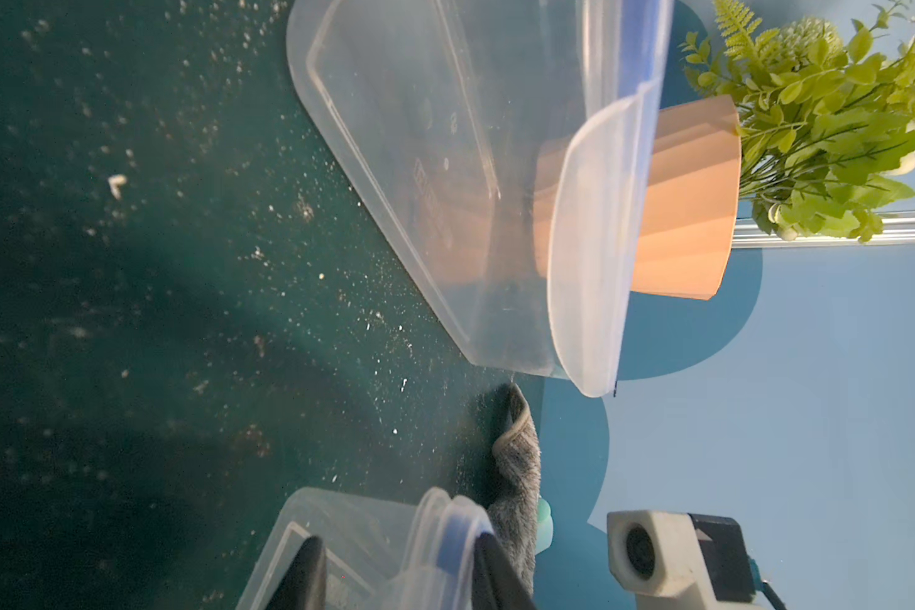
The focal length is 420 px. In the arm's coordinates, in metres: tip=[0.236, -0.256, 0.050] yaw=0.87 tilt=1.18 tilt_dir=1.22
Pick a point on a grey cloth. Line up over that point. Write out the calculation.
Grey cloth: pixel (516, 449)
Spot straight below the gripper: (264, 503)
Error right in the picture: about 0.248 m
Error up in the picture: about -0.092 m (measured in the arm's xy plane; from this camera angle, the point appears above the landing spot)
Picture right, in the arm's axes = (cos(yaw), sin(yaw)) = (cos(0.87), sin(0.87)) = (0.645, 0.764)
Picture up, in the arm's axes = (-sin(yaw), cos(yaw)) = (-0.764, 0.645)
Move = error right * picture right + error up * picture up = 0.248 * (0.645, 0.764) + (-0.092) * (-0.764, 0.645) = (0.230, 0.130) m
Target = tip + move = (0.236, -0.256) + (0.230, 0.130) = (0.466, -0.126) m
Length of the move = sqrt(0.230^2 + 0.130^2) = 0.264 m
Already lined up (within 0.02 m)? 0.264 >= 0.02, so no
